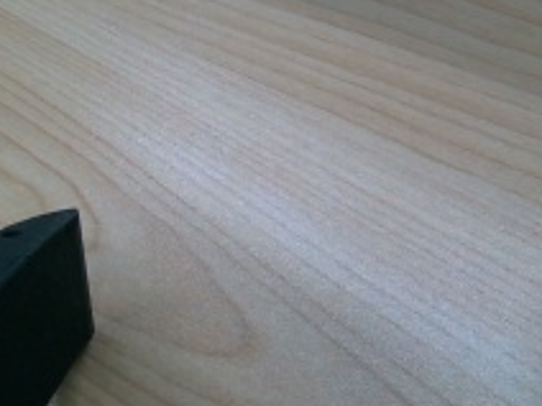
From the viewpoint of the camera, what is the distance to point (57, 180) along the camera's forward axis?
13.2 cm

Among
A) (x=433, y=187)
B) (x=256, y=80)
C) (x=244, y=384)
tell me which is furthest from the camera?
(x=256, y=80)

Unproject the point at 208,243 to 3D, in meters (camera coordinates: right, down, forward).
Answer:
(-0.013, 0.009, 0.119)

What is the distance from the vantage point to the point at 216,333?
0.11 meters

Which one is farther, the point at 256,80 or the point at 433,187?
the point at 256,80

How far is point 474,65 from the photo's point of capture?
5.86 inches

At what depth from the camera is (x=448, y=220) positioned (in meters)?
0.12

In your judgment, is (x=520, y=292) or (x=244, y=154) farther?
(x=244, y=154)

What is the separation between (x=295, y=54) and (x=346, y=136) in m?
0.03

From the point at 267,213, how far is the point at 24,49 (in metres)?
0.09

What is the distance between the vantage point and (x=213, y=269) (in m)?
0.12

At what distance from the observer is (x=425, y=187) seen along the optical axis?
0.12 meters

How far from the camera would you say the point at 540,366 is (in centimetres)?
10.0

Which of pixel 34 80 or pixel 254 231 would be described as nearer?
pixel 254 231

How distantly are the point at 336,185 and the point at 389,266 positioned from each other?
0.078ft

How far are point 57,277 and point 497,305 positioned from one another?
0.263 ft

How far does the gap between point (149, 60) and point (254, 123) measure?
39mm

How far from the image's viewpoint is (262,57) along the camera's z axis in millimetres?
155

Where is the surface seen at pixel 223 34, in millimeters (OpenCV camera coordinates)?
(-13, -49, 161)

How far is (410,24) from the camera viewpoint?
0.16 m

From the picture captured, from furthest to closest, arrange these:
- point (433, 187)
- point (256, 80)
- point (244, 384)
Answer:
point (256, 80) > point (433, 187) > point (244, 384)

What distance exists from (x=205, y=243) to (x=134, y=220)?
0.02m

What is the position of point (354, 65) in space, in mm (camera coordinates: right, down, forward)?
(23, -38, 151)
